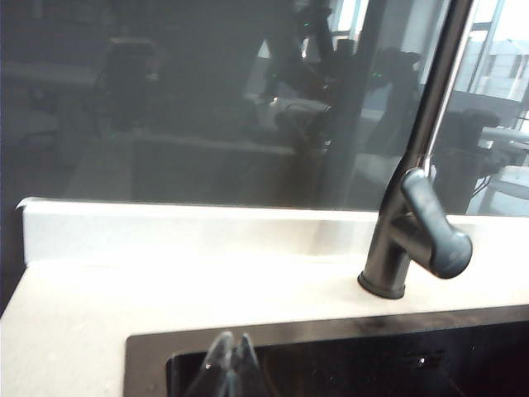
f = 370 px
The faucet near x=414, y=231 lies to the gripper's right.
The gripper's remaining advance to be level with the faucet near x=414, y=231 is 0.20 meters.
